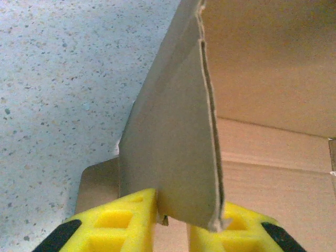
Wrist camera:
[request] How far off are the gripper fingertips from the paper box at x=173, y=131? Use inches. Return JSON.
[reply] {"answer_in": 1.3}
